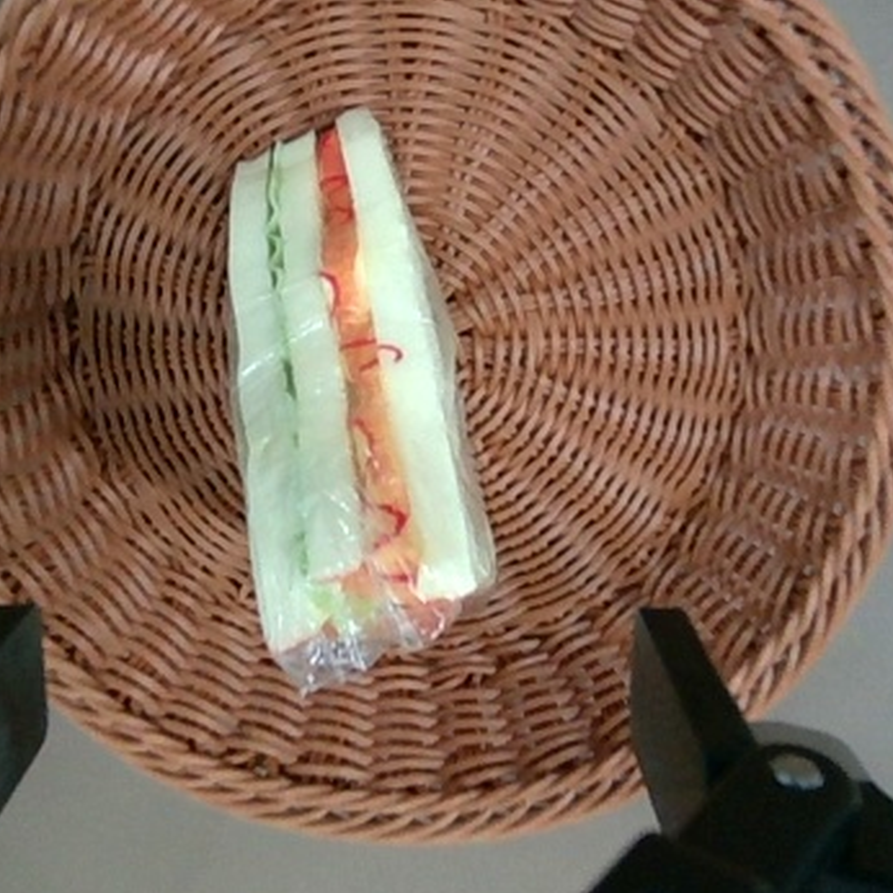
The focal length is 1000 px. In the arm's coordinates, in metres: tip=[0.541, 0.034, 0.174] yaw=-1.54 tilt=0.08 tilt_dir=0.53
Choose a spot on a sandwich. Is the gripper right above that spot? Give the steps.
Sandwich: at (349, 401)
Where the gripper would land: (372, 515)
Offset right in the image ≈ -0.006 m
Offset up in the image ≈ 0.021 m
Image right, in the arm's axes = (cos(yaw), sin(yaw)) = (cos(-1.54), sin(-1.54)) = (0.031, -1.000)
Image up, in the arm's axes = (-sin(yaw), cos(yaw)) = (1.000, 0.031)
Move = offset right * image right + offset up * image up = -0.006 * (0.031, -1.000) + 0.021 * (1.000, 0.031) = (0.021, 0.007) m
Goal = tip + move = (0.541, 0.034) + (0.021, 0.007) = (0.562, 0.041) m
Distance to move = sqrt(0.021^2 + 0.007^2) = 0.022 m
Lined up (within 0.02 m)? 0.022 >= 0.02, so no
